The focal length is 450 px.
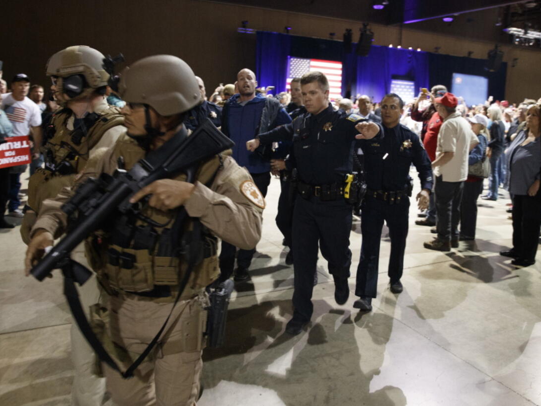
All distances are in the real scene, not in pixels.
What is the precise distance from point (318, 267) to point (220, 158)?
318cm

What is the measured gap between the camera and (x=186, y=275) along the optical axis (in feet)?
5.18

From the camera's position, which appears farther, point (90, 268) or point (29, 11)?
point (29, 11)

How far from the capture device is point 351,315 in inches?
140

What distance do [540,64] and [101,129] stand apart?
1013 inches

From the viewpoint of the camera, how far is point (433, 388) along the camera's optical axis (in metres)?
2.66

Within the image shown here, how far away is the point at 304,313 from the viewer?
10.6 ft

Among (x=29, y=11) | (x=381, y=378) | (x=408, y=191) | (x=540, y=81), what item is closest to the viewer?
(x=381, y=378)

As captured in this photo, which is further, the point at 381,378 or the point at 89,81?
the point at 381,378

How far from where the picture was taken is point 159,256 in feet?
5.19

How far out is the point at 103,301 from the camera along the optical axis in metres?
1.83

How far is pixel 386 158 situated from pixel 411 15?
13680mm

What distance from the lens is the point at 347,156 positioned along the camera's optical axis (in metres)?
3.23

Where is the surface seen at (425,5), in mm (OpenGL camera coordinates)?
(4855, 6176, -14030)

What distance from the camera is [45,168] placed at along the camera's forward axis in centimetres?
224

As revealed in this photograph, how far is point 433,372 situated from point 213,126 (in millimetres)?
2187

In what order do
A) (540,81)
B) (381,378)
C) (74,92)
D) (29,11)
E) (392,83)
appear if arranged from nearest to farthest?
1. (74,92)
2. (381,378)
3. (29,11)
4. (392,83)
5. (540,81)

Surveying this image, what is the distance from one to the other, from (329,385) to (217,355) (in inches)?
29.4

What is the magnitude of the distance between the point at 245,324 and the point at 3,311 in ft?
6.09

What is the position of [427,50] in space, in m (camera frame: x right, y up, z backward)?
(6.63, 6.42, -18.91)

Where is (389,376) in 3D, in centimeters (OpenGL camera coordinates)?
(73, -107, -276)

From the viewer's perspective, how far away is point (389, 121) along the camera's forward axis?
3.77m

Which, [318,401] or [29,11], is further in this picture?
[29,11]
